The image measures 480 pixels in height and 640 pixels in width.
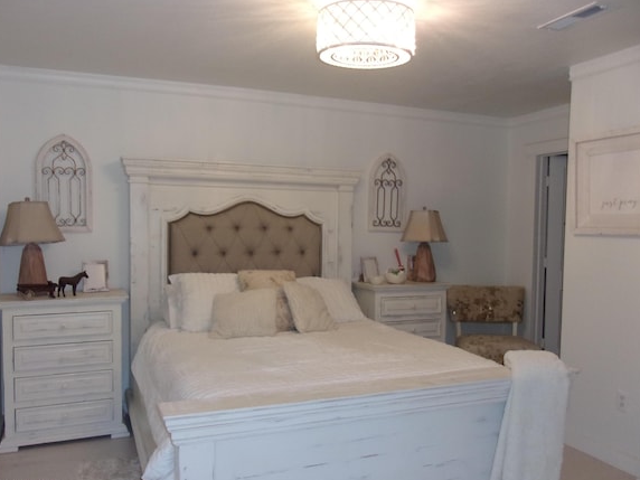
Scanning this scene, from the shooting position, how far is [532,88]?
11.9 feet

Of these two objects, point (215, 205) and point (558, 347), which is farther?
point (558, 347)

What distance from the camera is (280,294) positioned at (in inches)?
127

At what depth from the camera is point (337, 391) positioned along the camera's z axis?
1.93 metres

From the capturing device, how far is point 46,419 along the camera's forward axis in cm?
304

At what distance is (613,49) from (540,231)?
179cm

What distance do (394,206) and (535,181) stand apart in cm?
116

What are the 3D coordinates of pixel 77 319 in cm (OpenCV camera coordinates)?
(-136, 45, 310)

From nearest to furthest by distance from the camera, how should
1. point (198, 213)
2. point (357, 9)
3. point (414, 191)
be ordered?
point (357, 9) < point (198, 213) < point (414, 191)

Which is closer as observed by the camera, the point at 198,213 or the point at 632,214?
the point at 632,214

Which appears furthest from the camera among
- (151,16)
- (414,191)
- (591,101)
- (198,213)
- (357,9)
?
(414,191)

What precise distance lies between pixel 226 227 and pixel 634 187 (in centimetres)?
243

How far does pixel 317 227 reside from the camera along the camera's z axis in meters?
3.96

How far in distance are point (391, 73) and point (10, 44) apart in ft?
6.81

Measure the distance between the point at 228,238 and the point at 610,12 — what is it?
2.49 m

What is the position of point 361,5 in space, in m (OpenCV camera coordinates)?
(0.15, -0.85, 2.01)

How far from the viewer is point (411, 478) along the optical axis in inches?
79.6

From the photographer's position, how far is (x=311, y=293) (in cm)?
324

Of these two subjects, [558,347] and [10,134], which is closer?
[10,134]

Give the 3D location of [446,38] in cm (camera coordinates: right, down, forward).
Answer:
(62, -98, 268)

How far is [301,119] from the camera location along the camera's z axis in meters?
3.98

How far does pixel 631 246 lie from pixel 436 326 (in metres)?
1.53

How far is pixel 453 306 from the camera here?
419cm
